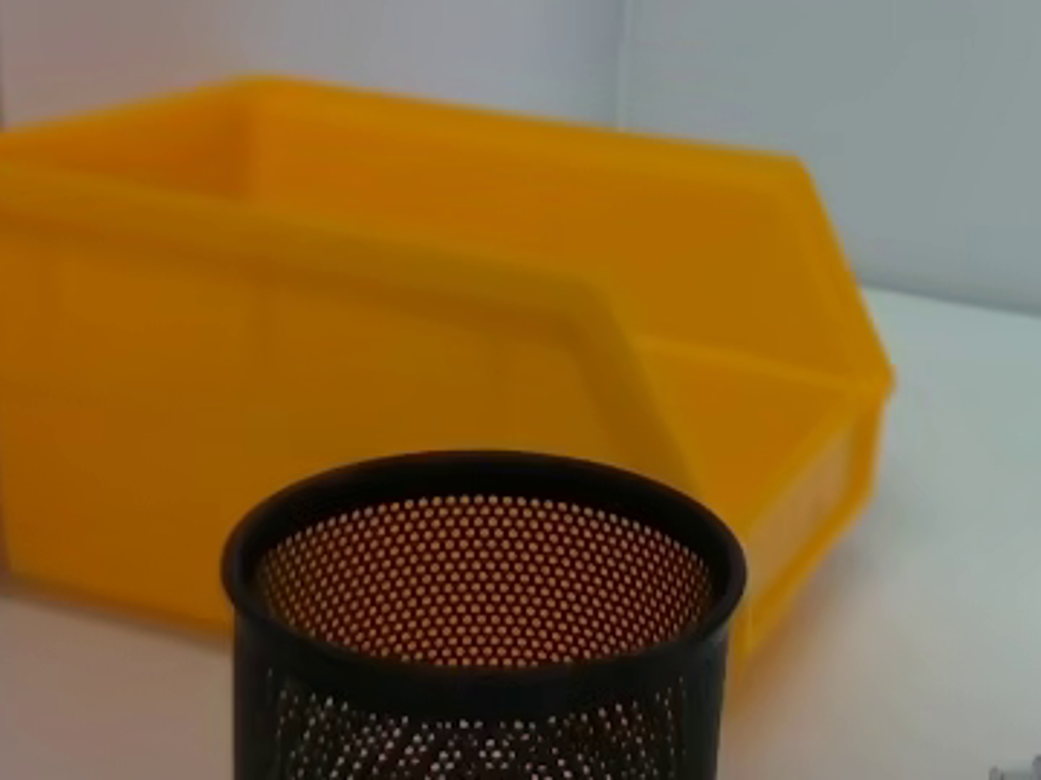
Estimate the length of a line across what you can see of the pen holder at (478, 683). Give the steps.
Real size ≈ 7.4 cm
Opposite edges: (235, 755), (715, 755)
Size in pixels = 715 - 235 = 480 px
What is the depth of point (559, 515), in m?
0.320
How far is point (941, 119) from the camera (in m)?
0.785
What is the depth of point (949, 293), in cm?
80.5
